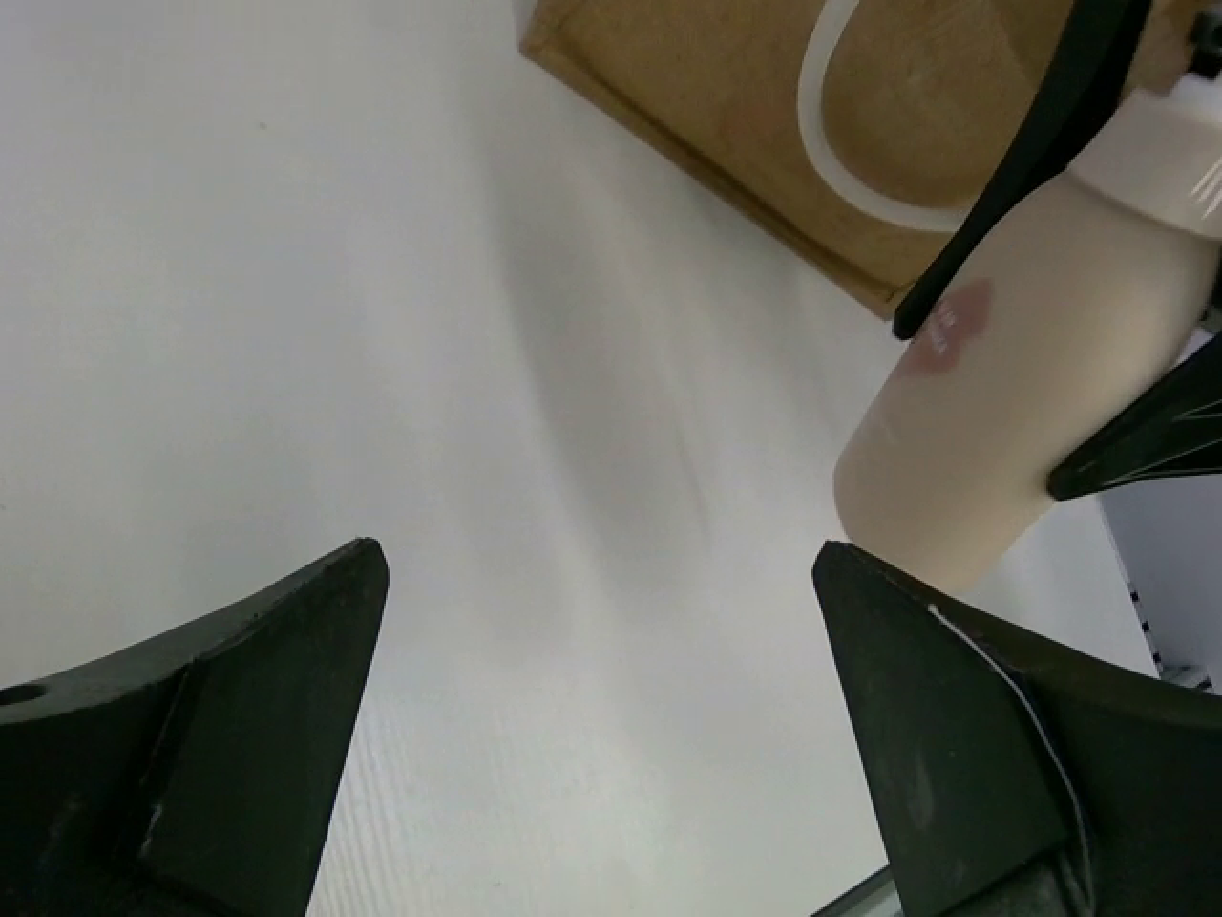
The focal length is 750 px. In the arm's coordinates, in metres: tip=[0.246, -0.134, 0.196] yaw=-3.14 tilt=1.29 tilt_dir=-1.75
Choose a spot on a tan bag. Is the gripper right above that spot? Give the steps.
Tan bag: pixel (745, 98)
Spot straight below the gripper: (353, 655)
Error right in the picture ≈ 0.164 m
Error up in the picture ≈ 0.328 m
Picture right, in the arm's axes = (cos(yaw), sin(yaw)) = (cos(-3.14), sin(-3.14)) = (-1.000, -0.002)
Picture up, in the arm's axes = (-sin(yaw), cos(yaw)) = (0.002, -1.000)
Move = error right × picture right + error up × picture up = 0.164 × (-1.000, -0.002) + 0.328 × (0.002, -1.000) = (-0.163, -0.328) m
Goal = tip + move = (0.246, -0.134) + (-0.163, -0.328) = (0.083, -0.462) m
Length of the move = √((-0.163)² + (-0.328)²) = 0.366 m
Lined up (within 0.02 m)? 0.366 ≥ 0.02, so no
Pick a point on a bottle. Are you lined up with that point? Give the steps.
Bottle: pixel (993, 423)
Spot straight below the gripper: (353, 655)
Error right in the picture ≈ 0.132 m
Error up in the picture ≈ 0.060 m
Picture right, in the arm's axes = (cos(yaw), sin(yaw)) = (cos(-3.14), sin(-3.14)) = (-1.000, -0.002)
Picture up, in the arm's axes = (-sin(yaw), cos(yaw)) = (0.002, -1.000)
Move = error right × picture right + error up × picture up = 0.132 × (-1.000, -0.002) + 0.060 × (0.002, -1.000) = (-0.132, -0.060) m
Goal = tip + move = (0.246, -0.134) + (-0.132, -0.060) = (0.114, -0.194) m
Length of the move = √((-0.132)² + (-0.060)²) = 0.145 m
Lined up (within 0.02 m)? 0.145 ≥ 0.02, so no
